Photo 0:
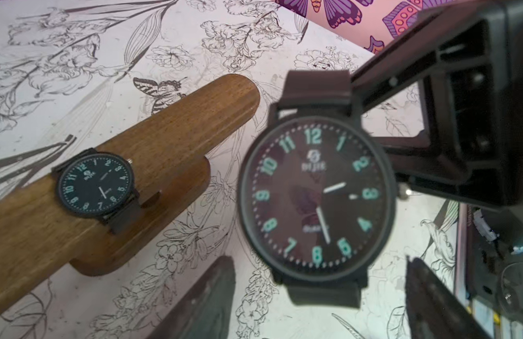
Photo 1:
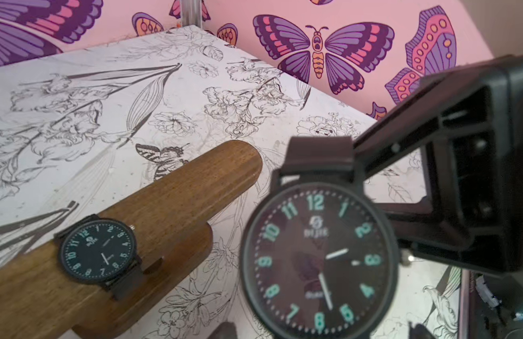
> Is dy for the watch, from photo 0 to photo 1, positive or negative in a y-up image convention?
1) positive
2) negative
2
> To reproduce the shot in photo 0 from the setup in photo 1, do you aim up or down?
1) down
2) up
1
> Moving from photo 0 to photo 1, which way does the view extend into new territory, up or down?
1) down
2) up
2
